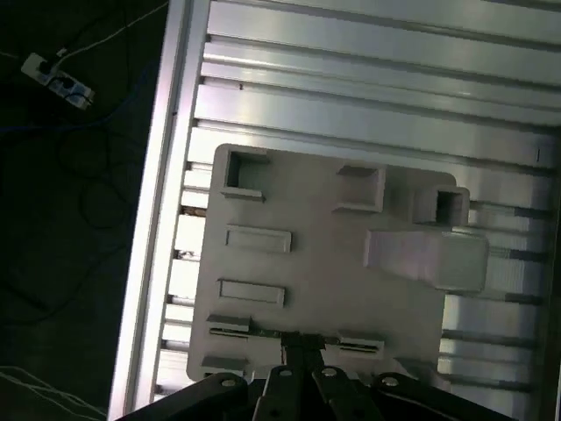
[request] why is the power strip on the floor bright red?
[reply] It isn't red, it's white.
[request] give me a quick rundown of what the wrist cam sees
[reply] A grey board with several raised holders and slots sits on a shiny ribbed metal surface, with a translucent container-like piece on its right side. The black gripper comes in from the bottom edge. Off to the left is a dark floor with cables and a white power strip.
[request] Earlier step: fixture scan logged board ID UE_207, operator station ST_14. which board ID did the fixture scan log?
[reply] UE_207
[request] Report the point-to-point distance between the surface at x=73, y=82 and the spot seen at x=235, y=330.
[reply] 116.5 cm
[request] Looking at this photo, what's the depth of the surface at x=268, y=70?
[reply] 31.8 cm
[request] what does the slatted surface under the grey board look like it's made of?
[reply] Metal, probably aluminium
